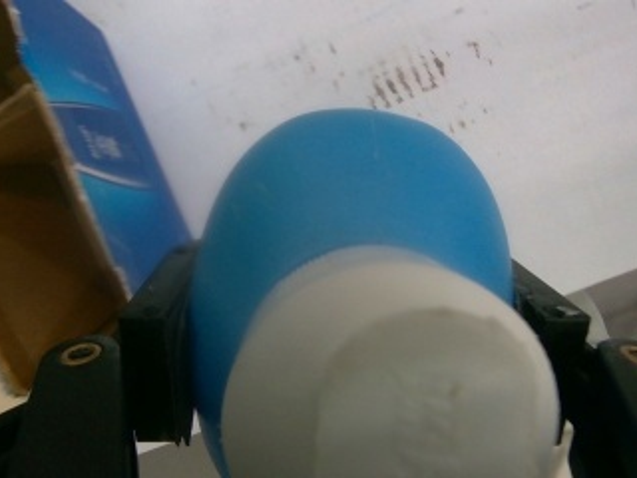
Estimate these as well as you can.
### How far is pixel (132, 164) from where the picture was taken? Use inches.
12.4 inches

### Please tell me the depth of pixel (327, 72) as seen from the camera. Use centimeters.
38.0 centimeters

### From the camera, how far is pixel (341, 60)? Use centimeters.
37.9 centimeters

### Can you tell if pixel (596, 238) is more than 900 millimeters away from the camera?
no

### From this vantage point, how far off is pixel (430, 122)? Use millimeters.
389 millimeters

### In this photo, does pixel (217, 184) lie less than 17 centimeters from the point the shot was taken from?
no

